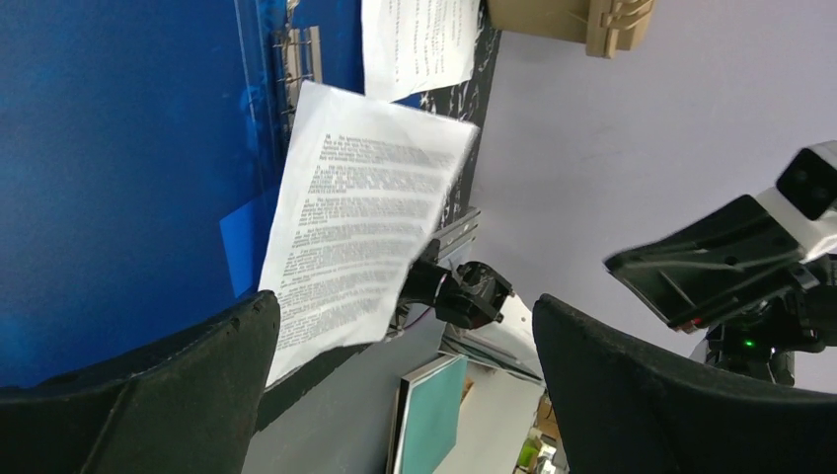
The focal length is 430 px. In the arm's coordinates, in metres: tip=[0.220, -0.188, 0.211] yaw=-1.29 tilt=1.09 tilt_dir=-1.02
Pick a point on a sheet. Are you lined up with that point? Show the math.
Sheet: pixel (376, 152)
Going straight down, the gripper lands at: (81, 168)
Gap right in the picture ~ 0.191 m
Gap up in the picture ~ -0.055 m, ignoring height (the point only appears above the landing spot because of the viewpoint)
Picture right, in the arm's axes = (cos(yaw), sin(yaw)) = (cos(-1.29), sin(-1.29)) = (0.277, -0.961)
Picture up, in the arm's axes = (-sin(yaw), cos(yaw)) = (0.961, 0.277)
Move = gap right * picture right + gap up * picture up = 0.191 * (0.277, -0.961) + (-0.055) * (0.961, 0.277) = (0.000, -0.199) m
New position = tip + move = (0.220, -0.188) + (0.000, -0.199) = (0.220, -0.387) m
Distance to move = sqrt(0.000**2 + (-0.199)**2) = 0.199 m
Lined up (within 0.02 m)? 0.199 >= 0.02, so no
